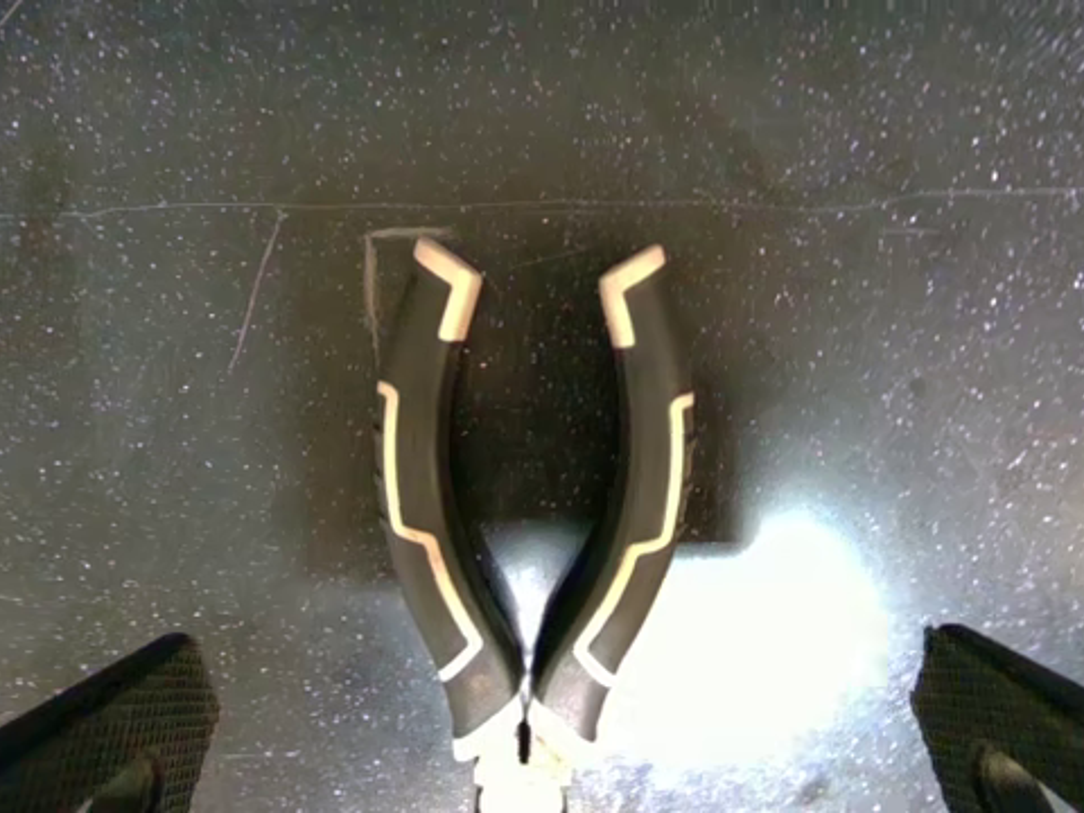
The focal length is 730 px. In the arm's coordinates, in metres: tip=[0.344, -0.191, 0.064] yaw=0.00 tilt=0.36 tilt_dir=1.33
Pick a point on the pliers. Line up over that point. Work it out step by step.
Pliers: pixel (525, 714)
Where the gripper would land: (542, 555)
Offset right in the image: about -0.004 m
Offset up in the image: about -0.028 m
Image right, in the arm's axes = (cos(yaw), sin(yaw)) = (cos(0.00), sin(0.00)) = (1.000, 0.000)
Image up, in the arm's axes = (-sin(yaw), cos(yaw)) = (0.000, 1.000)
Move = offset right * image right + offset up * image up = -0.004 * (1.000, 0.000) + (-0.028) * (0.000, 1.000) = (-0.004, -0.028) m
Goal = tip + move = (0.344, -0.191) + (-0.004, -0.028) = (0.340, -0.219) m
Length of the move = sqrt((-0.004)^2 + (-0.028)^2) = 0.028 m
Already lined up (within 0.02 m)? 0.028 >= 0.02, so no
